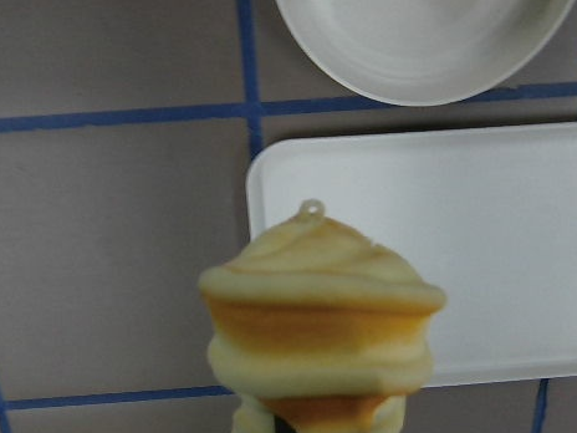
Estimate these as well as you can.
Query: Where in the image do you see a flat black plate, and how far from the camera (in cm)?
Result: Flat black plate not found
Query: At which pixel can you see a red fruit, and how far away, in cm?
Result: Not found
Query: At which pixel can you see a white tray, and how far away, in cm?
Result: (x=520, y=249), 47 centimeters
Query: In this picture, how far from the camera is the spot at pixel (x=146, y=245)? No need to be exact.
Result: ~45 centimeters
